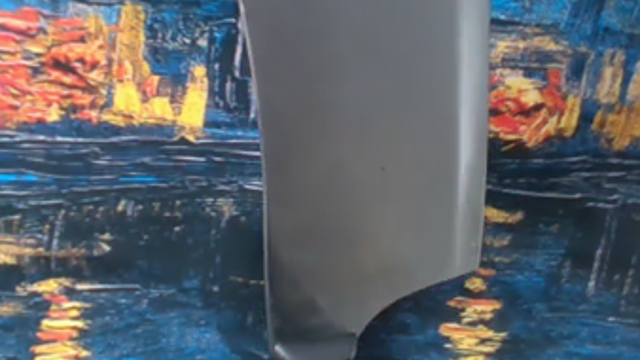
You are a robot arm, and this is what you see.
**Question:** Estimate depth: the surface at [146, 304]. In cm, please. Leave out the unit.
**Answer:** 27.1

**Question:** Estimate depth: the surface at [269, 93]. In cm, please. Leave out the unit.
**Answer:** 22.9

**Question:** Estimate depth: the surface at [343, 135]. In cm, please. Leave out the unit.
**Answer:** 23.3

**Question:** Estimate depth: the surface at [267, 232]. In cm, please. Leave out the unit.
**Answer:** 24.6

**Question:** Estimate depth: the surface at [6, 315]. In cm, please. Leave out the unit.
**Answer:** 26.3

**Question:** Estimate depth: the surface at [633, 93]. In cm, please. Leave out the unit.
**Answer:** 27.5

